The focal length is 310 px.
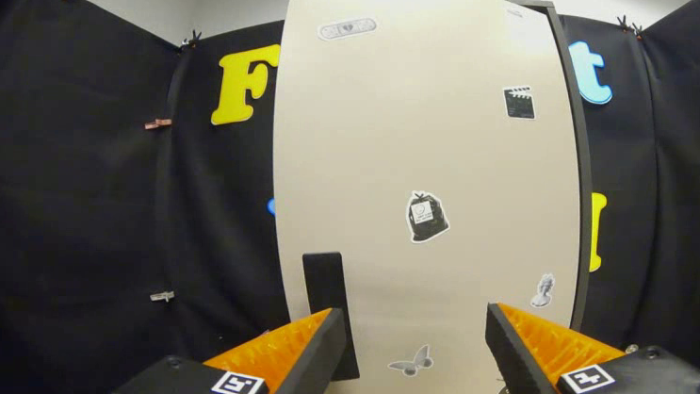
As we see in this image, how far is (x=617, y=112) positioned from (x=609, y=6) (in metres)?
0.594

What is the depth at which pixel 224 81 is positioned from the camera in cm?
89.2

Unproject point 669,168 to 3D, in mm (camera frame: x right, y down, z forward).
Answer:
(1056, -93, 611)

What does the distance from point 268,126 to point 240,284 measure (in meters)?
0.540

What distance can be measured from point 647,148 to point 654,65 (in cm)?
38.5

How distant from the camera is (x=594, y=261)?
0.759m

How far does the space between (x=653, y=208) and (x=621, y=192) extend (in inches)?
6.99

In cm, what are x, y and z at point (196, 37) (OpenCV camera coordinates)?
(-64.7, -68.3, 94.7)

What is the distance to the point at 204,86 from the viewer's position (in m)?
0.911

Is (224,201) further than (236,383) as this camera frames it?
Yes

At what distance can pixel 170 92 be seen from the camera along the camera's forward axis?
921 mm

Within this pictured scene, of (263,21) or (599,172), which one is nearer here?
(599,172)

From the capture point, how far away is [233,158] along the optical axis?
34.95 inches

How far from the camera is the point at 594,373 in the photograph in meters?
0.057

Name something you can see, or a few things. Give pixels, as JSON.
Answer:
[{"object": "cabinet", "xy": [568, 158]}]

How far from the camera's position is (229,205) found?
894 mm

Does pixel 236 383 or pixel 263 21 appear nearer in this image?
pixel 236 383

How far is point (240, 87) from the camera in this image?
2.880 ft
